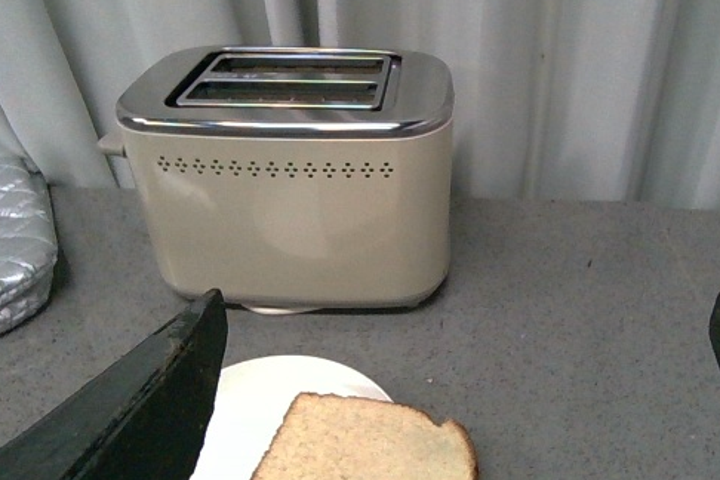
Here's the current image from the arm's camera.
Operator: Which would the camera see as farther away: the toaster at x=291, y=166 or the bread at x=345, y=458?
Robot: toaster
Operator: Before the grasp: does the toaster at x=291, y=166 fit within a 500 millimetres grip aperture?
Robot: yes
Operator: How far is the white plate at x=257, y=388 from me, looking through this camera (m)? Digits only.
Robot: 0.426
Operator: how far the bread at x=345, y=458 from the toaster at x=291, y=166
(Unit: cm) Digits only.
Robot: 19.3
